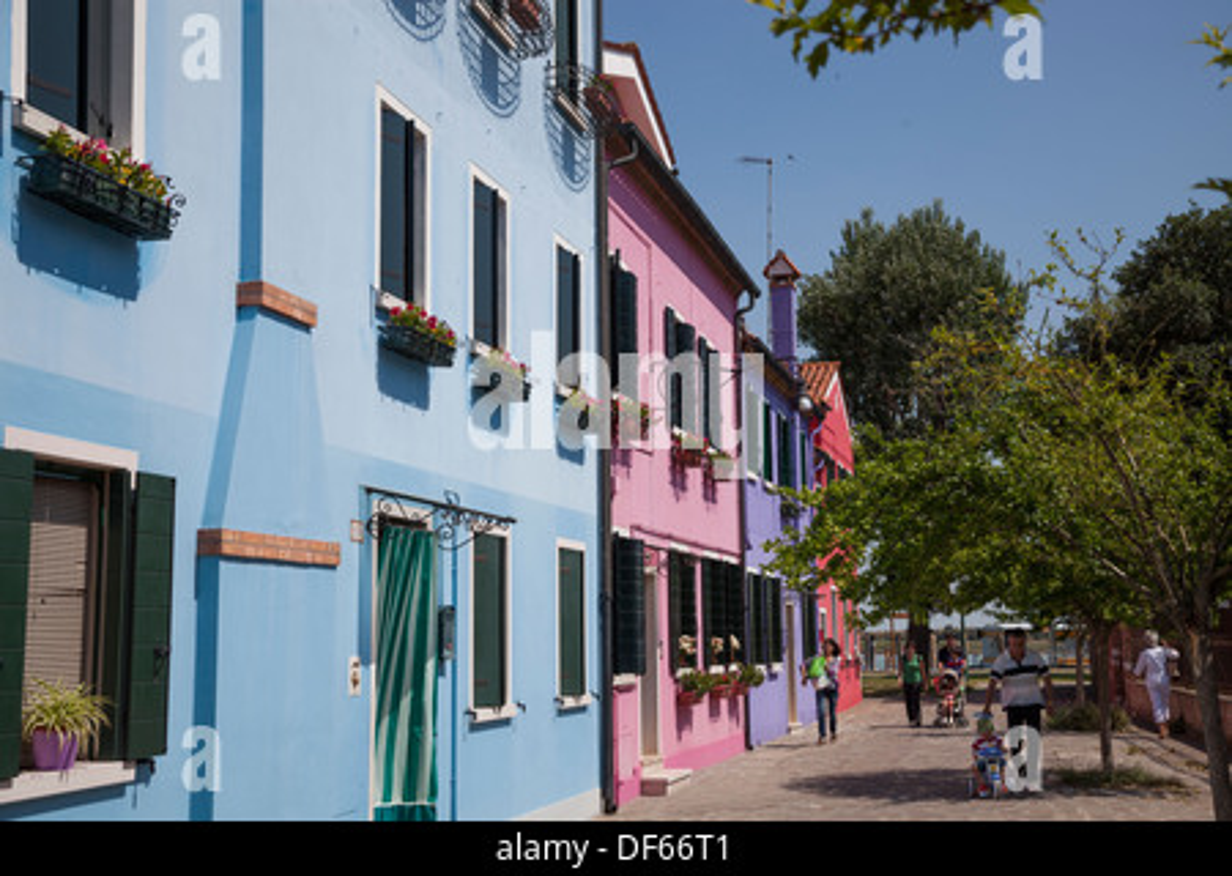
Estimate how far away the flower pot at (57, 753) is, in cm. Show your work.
Edge pixels: (30, 750), (77, 750)
True size ≈ 21.4 cm
Size in pixels = 77 - 30 = 47 px
Focal length ≈ 1480 px
Distance = focal length · true size / size in pixels = 1480 · 21.4 / 47 = 673.9 cm
